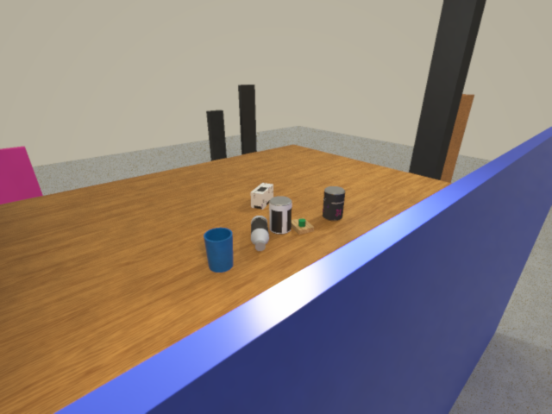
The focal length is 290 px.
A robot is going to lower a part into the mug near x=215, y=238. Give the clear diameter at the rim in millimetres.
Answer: 66 millimeters.
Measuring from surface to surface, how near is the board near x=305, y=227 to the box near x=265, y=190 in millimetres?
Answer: 157 millimeters.
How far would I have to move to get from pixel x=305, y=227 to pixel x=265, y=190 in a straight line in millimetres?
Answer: 259 millimeters.
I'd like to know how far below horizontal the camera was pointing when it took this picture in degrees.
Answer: 25°.
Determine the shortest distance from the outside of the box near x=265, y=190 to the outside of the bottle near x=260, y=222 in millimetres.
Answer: 158 millimeters.
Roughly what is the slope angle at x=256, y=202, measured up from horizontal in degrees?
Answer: 90°.
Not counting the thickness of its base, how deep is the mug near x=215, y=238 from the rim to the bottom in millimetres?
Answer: 91 millimeters.
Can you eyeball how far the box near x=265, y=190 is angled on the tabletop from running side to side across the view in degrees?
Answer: 69°.
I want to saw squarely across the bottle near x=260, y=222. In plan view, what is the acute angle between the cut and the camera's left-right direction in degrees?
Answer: 4°.
